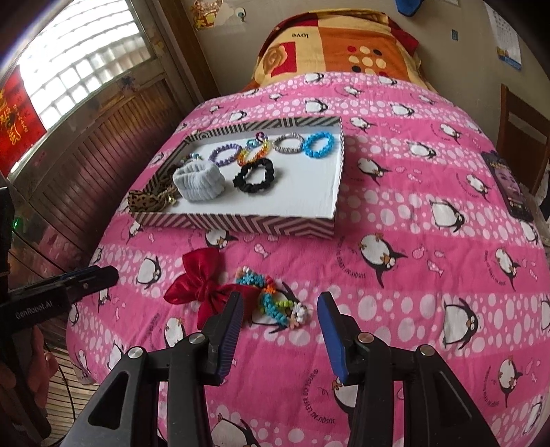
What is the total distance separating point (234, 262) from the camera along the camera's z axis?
0.235m

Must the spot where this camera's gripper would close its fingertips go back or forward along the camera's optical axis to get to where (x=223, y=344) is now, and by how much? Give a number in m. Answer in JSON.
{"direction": "back", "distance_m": 0.054}

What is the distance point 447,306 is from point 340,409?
0.139 meters

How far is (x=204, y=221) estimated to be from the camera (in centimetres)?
24.9

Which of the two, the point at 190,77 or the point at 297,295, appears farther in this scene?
the point at 190,77

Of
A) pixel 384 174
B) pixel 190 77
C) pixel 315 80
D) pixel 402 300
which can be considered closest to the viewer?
pixel 402 300

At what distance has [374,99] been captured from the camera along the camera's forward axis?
353mm

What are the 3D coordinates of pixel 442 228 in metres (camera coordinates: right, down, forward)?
(0.196, -0.018, 0.194)

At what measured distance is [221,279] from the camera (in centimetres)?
22.6

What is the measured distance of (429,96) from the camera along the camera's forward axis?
0.328m

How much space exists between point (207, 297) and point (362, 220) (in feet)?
0.609

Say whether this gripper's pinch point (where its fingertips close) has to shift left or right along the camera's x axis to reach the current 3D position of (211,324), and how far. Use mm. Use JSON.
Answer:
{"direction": "left", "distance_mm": 30}

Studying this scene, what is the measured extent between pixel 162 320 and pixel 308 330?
0.558 ft

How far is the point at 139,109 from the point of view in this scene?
47.6 centimetres

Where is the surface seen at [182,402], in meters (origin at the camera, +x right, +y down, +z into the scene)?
(-0.027, 0.045, 0.043)

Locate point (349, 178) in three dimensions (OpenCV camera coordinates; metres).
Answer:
(0.098, -0.088, 0.265)

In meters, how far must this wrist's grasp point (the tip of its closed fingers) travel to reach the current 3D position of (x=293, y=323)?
0.064

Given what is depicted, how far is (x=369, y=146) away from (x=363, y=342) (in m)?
0.319

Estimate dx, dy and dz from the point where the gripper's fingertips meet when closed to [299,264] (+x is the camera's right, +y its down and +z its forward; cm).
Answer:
(2.2, -1.5, 8.7)

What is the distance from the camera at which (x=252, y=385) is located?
0.520 ft

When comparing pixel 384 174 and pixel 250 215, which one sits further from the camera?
pixel 384 174

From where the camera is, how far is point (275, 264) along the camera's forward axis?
0.222 m

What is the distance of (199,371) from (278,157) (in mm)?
319

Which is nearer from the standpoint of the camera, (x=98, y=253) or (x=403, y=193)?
(x=403, y=193)

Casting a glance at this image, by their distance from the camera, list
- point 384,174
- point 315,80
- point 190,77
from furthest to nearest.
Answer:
1. point 190,77
2. point 315,80
3. point 384,174

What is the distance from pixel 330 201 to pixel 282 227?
0.244 ft

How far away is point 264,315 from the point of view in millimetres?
195
